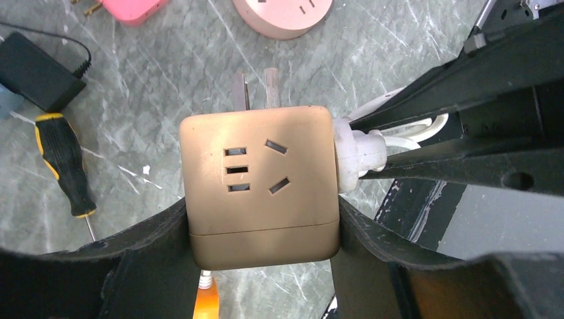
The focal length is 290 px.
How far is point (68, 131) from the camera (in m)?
0.221
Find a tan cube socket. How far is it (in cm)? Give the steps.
Position in the image: (259, 169)
Opposite edges: (253, 110), (268, 265)
Size in pixels = √((268 − 253)² + (265 − 110)²) = 156 px
Actual size ≈ 5.5 cm
Distance from the camera = focal length × actual size / size in pixels = 290 × 5.5 / 156 = 10.2 cm
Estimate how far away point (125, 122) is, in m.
0.252
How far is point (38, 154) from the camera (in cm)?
23.1
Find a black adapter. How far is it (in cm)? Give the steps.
Position in the image: (36, 78)
Opposite edges: (20, 94), (49, 56)
Size in pixels = √((49 − 20)² + (94 − 56)²) = 48 px
Actual size ≈ 3.5 cm
Distance from the camera = focal length × actual size / size in pixels = 290 × 3.5 / 48 = 21.1 cm
